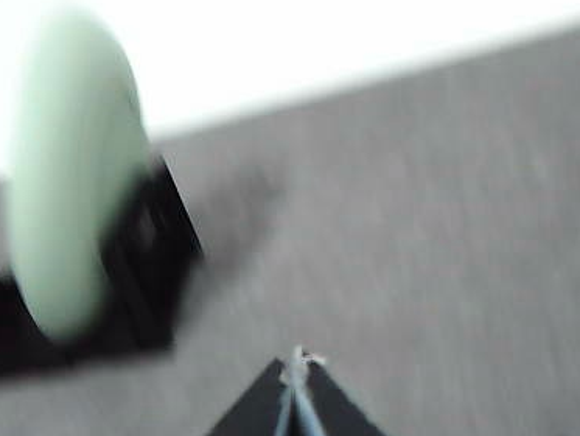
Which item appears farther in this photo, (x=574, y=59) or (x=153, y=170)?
(x=574, y=59)

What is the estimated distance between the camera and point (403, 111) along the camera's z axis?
2.169 feet

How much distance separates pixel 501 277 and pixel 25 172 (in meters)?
0.263

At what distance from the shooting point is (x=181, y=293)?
48.9 centimetres

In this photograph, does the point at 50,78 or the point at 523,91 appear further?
the point at 523,91

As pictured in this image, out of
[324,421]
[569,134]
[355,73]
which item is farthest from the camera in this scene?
[355,73]

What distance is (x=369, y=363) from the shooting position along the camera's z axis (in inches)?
14.65

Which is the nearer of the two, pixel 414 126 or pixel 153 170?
pixel 153 170

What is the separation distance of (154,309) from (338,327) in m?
0.115

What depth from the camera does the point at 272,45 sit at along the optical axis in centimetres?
74.4

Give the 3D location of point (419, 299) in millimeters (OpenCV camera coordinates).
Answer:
(75, 48, 406)

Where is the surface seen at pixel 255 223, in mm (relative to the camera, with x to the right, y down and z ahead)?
(-27, 4, 553)

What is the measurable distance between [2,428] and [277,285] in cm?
18.8

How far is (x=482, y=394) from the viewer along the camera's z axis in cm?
32.9

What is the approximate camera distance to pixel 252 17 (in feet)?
2.399

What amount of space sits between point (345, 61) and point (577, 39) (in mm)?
229

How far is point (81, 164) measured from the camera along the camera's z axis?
1.236ft

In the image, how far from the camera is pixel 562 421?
0.303 m

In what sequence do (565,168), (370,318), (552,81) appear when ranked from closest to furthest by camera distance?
(370,318), (565,168), (552,81)

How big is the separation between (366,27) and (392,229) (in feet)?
1.037

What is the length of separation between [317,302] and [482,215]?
5.01 inches

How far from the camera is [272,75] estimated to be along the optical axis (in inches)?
29.97

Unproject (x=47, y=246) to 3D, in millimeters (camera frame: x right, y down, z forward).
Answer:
(-126, 15, 368)
